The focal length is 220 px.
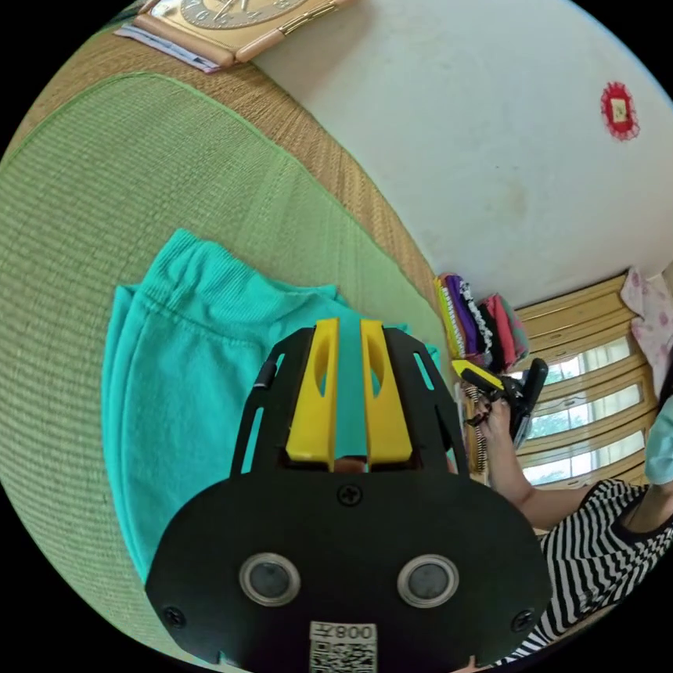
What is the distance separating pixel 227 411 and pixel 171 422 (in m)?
0.045

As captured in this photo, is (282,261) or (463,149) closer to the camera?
(282,261)

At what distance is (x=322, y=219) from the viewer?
1.106 ft

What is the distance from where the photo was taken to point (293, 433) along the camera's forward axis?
6.9cm

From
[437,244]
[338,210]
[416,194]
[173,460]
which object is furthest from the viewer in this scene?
[437,244]

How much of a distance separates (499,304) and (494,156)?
3.353 ft

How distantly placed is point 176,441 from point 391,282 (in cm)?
51.8

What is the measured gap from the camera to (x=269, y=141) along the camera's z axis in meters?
0.260

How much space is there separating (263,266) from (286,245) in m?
0.053

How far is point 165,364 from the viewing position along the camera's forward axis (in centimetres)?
12.8

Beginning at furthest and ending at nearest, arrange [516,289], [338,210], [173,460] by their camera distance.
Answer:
[516,289]
[338,210]
[173,460]

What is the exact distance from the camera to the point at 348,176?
471 mm

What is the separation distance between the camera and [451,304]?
1010mm

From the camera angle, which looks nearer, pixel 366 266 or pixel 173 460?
pixel 173 460

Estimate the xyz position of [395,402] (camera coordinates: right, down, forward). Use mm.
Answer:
(22, 24, 77)

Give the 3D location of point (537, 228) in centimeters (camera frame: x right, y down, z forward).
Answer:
(96.3, -51.9, 69.5)

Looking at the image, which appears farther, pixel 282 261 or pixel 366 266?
pixel 366 266

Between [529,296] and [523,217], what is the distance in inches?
39.66

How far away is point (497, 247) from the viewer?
87.6 cm

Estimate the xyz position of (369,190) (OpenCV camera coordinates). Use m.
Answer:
(0.095, -0.436, 0.565)

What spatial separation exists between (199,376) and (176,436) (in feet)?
0.159

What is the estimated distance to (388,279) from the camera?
50.7cm

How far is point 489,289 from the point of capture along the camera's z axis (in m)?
1.277
